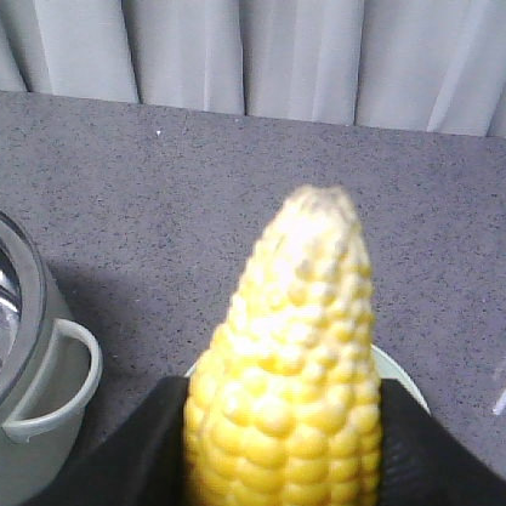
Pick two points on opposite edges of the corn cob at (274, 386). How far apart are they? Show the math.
True size: about 3.3 cm
Opposite edges: (191, 382), (378, 391)
Size in pixels = sqrt((378 - 191)^2 + (391 - 382)^2) = 187 px
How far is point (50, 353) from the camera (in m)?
0.357
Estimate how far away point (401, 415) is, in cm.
10.0
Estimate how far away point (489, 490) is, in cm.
8.1
